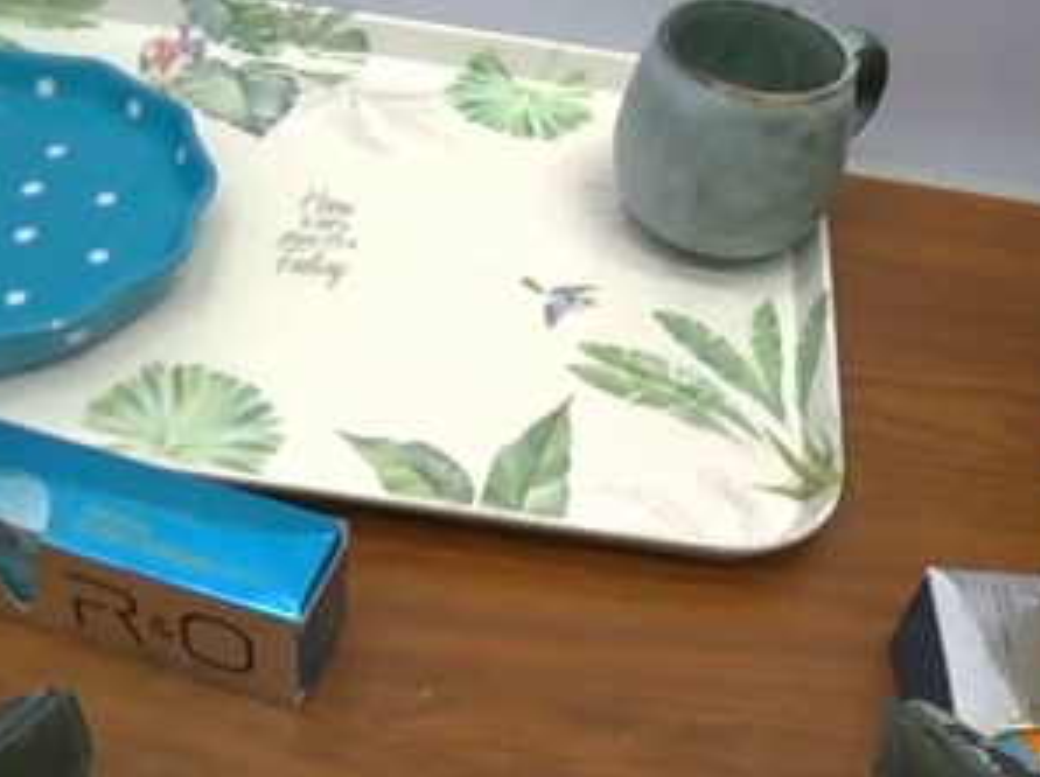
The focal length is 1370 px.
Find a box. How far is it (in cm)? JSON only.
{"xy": [173, 568], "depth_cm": 40.1}
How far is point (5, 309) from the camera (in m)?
0.507
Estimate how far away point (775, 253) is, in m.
0.597
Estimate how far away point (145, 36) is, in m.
0.655
